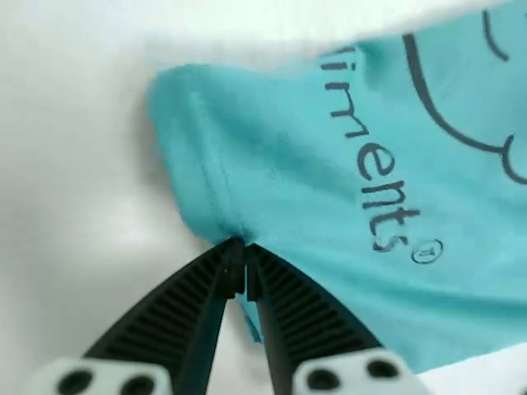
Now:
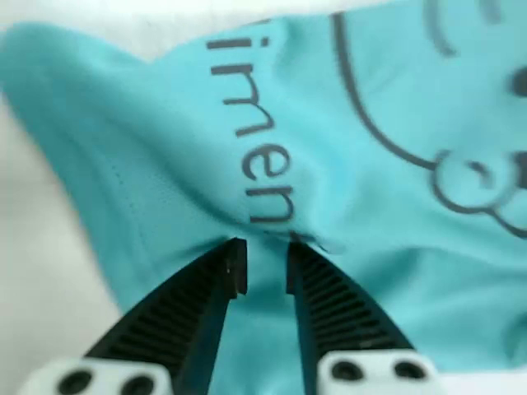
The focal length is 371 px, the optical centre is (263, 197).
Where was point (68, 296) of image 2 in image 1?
hidden
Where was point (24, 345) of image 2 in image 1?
hidden
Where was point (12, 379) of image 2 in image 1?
hidden
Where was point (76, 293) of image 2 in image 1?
hidden
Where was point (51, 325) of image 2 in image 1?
hidden
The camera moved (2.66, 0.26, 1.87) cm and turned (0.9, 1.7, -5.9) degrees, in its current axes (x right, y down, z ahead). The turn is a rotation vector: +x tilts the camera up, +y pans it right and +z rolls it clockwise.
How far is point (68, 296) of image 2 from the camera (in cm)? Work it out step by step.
Match in image 1: hidden, so can't triangulate
Depth by eye ≈ 15.4 cm
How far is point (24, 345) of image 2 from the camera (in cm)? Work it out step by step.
Match in image 1: hidden, so can't triangulate
Depth by eye ≈ 16.8 cm
